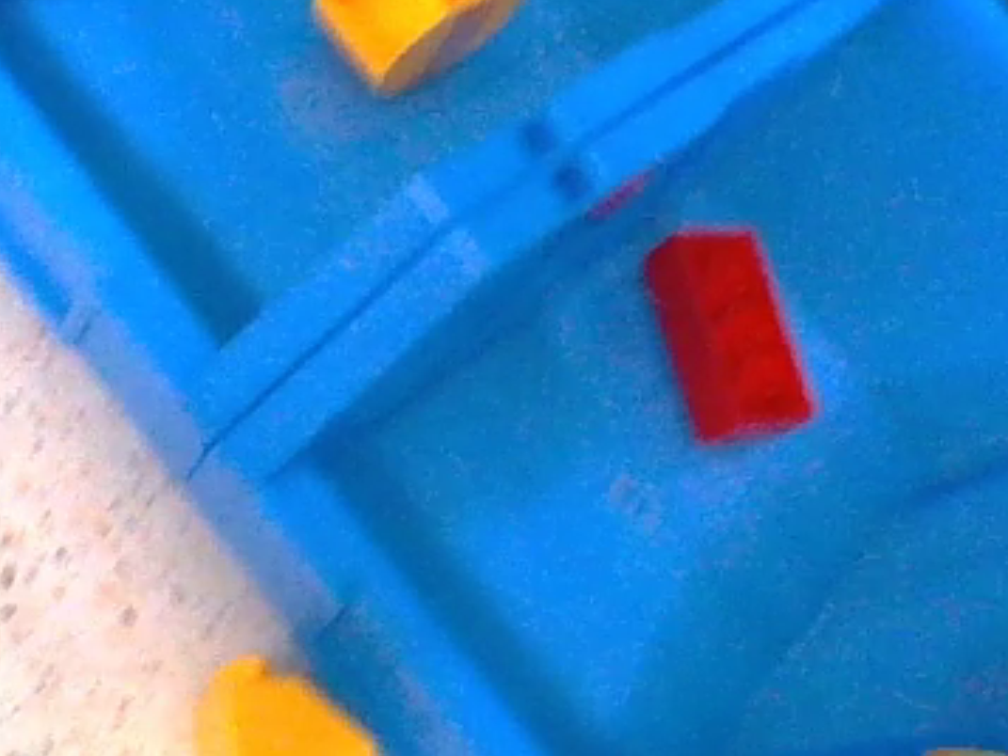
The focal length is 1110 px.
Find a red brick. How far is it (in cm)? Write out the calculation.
Pixel: (729, 331)
Endpoints: (691, 232), (760, 432)
Apparent size = √((760 - 691)² + (432 - 232)²) = 212 px
True size ≈ 6.6 cm
Depth = focal length × true size / apparent size = 1110 × 6.6 / 212 = 34.6 cm
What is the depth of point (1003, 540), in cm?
28.4
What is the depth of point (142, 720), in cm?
24.7
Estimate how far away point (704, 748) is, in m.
0.296
